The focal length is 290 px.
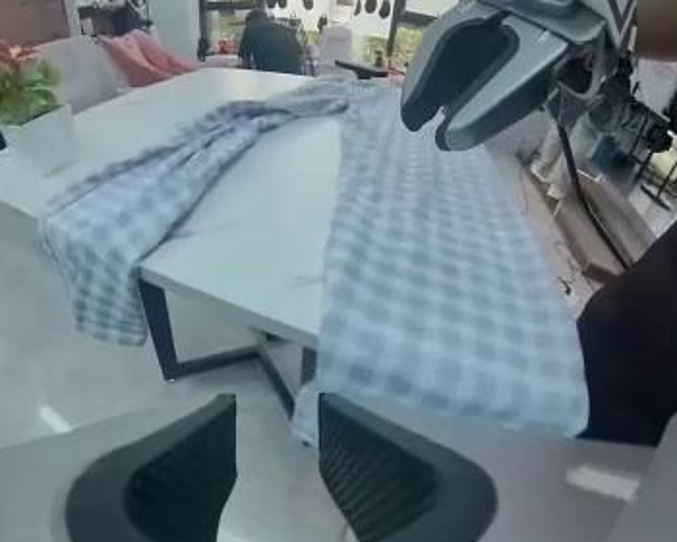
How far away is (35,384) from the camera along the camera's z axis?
61.9cm

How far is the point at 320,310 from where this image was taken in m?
0.169

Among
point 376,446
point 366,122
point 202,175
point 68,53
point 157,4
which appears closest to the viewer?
point 376,446

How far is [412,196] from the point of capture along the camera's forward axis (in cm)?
27.6

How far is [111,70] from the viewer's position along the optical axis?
0.993 metres

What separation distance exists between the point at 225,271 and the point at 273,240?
45 millimetres

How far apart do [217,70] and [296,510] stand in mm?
1199

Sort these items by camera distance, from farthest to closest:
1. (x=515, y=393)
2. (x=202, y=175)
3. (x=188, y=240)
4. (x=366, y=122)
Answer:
(x=366, y=122) → (x=202, y=175) → (x=188, y=240) → (x=515, y=393)

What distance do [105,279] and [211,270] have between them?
9.0 cm

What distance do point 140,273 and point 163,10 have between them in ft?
15.635

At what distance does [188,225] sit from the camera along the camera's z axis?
200mm

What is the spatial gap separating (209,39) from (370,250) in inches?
183.25

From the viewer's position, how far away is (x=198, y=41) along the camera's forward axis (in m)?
2.970

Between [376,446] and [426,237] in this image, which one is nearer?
[376,446]

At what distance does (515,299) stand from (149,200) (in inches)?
11.21

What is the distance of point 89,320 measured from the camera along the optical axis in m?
0.198

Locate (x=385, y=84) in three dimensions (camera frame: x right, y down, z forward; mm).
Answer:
(128, -436, 625)

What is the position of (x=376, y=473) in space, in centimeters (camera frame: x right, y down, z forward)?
(1.5, 6.6, 8.8)

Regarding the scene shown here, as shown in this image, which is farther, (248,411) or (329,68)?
(329,68)

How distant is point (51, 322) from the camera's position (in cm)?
77.1

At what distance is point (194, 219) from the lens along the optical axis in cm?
20.7

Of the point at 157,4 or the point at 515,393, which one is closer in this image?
the point at 515,393

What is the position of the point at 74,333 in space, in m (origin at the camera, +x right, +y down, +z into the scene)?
(-0.931, 0.251, 0.776)
